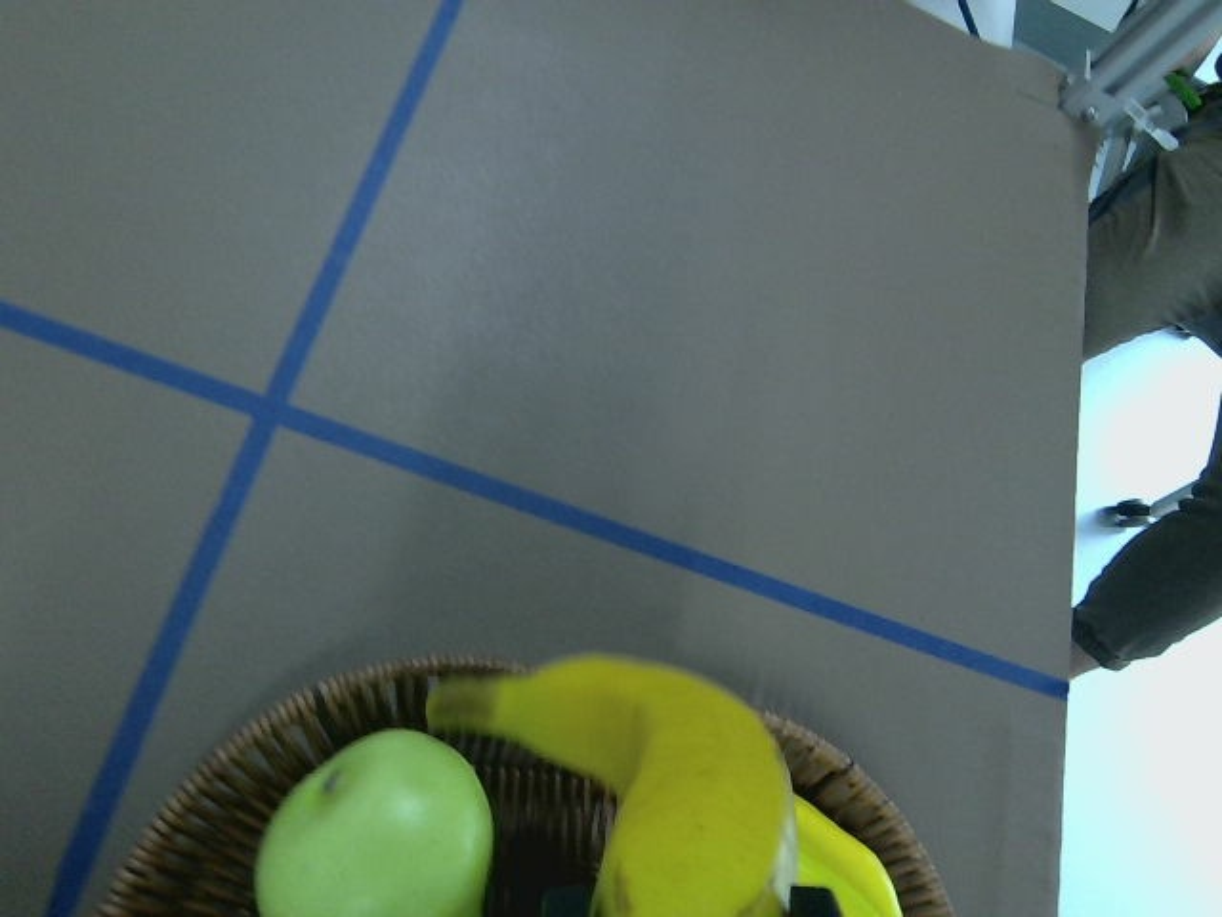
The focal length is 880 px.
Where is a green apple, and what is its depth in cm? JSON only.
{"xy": [384, 835], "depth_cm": 25.1}
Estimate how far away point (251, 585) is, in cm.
32.3
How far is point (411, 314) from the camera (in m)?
0.37
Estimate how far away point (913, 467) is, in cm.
43.4
